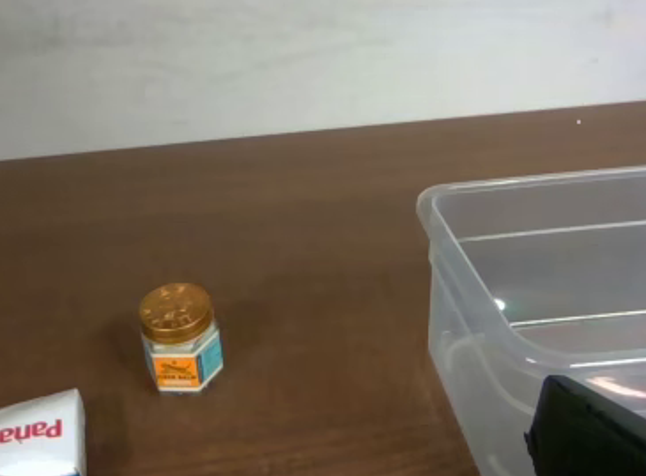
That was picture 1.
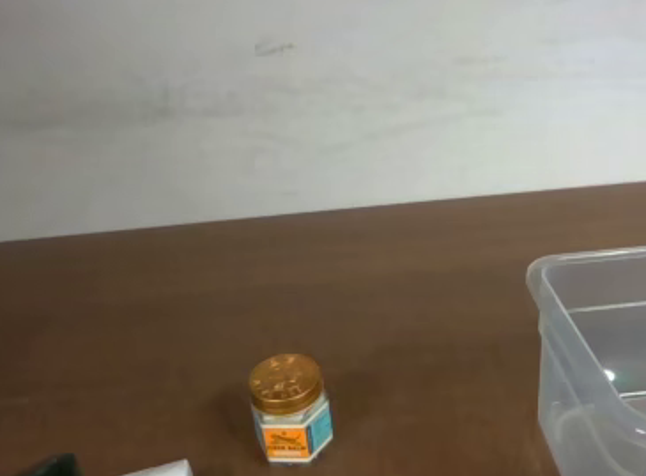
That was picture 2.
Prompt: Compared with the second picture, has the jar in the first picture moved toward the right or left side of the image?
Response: left

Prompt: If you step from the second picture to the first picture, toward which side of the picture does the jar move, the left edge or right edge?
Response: left edge

